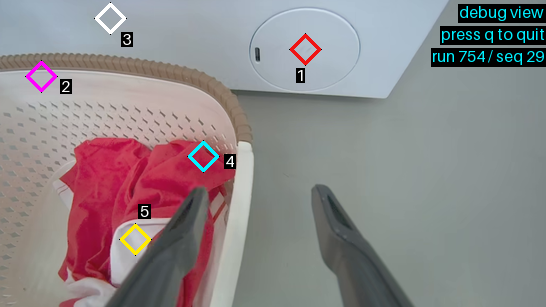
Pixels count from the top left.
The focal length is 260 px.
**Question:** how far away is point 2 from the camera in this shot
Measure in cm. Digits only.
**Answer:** 19.5

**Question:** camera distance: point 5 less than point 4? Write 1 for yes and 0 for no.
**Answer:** 1

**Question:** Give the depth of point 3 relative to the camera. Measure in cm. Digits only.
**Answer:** 23.7

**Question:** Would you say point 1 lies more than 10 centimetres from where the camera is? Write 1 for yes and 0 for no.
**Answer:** 1

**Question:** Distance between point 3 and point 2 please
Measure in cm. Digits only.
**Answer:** 8.8

